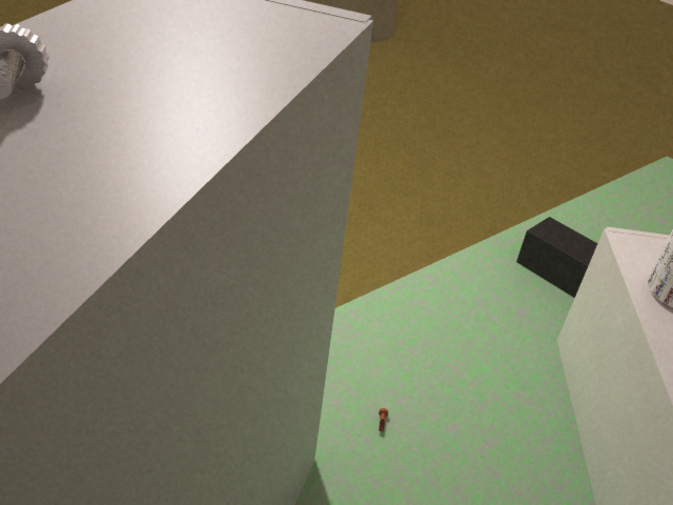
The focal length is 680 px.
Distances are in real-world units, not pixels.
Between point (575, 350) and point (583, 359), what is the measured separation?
0.029 m

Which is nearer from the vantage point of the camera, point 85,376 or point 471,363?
point 85,376

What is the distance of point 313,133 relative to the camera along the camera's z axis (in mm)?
394

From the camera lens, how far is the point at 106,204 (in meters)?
0.257

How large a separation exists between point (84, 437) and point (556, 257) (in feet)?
2.880

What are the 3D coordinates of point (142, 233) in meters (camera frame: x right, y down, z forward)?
(-0.070, -0.007, 0.245)

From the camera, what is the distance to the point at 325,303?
1.840ft

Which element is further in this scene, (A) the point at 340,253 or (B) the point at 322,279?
(A) the point at 340,253

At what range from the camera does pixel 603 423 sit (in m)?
0.749

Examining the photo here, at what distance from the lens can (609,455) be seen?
0.722 meters

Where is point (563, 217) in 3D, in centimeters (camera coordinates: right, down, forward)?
(39.7, -6.2, 118.8)

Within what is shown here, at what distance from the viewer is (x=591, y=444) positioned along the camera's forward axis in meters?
0.773

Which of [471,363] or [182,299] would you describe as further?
[471,363]

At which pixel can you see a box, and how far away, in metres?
[556,254], 1.008 metres

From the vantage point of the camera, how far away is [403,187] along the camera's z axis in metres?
2.629

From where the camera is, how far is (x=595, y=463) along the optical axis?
75.4cm

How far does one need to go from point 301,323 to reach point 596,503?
447 millimetres

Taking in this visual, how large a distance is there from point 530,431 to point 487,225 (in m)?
1.731
